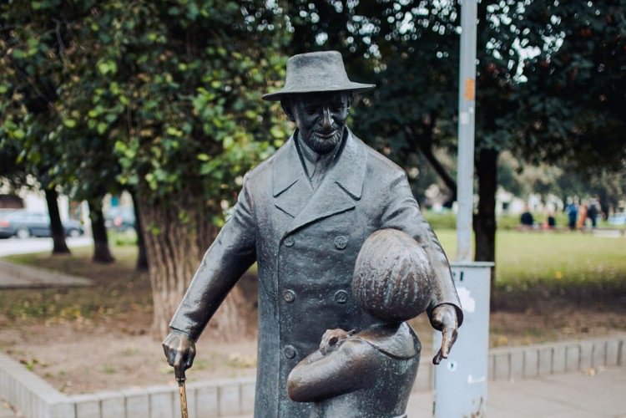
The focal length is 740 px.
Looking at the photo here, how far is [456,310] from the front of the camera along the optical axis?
8.24ft

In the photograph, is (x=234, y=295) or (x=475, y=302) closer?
(x=475, y=302)

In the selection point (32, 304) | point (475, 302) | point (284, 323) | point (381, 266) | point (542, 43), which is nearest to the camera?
point (381, 266)

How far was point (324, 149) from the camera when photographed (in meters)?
2.69

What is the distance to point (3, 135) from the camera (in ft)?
25.2

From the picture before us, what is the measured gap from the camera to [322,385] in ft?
7.61

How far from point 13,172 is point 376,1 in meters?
9.92

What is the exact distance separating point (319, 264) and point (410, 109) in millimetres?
6171

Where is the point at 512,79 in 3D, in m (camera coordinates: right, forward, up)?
(2.23, 8.28, 1.45)

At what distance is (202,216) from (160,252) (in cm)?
65

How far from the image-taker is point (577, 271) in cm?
1703

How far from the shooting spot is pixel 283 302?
8.85ft

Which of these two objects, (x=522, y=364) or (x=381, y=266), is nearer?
(x=381, y=266)

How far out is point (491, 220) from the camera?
10.6 meters

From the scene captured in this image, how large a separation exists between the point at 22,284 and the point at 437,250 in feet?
42.3

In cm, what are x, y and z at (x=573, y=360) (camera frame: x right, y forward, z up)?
(259, 737, -150)

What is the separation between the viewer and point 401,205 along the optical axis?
2676 mm

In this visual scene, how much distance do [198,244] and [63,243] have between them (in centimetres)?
1644

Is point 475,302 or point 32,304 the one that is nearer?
point 475,302

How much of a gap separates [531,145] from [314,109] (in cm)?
868

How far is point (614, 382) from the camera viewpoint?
23.1 ft

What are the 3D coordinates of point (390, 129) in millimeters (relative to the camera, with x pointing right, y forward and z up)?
(938, 9016, 958)

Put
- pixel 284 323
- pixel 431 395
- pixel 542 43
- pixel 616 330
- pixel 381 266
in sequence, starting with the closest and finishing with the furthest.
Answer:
pixel 381 266 → pixel 284 323 → pixel 431 395 → pixel 542 43 → pixel 616 330
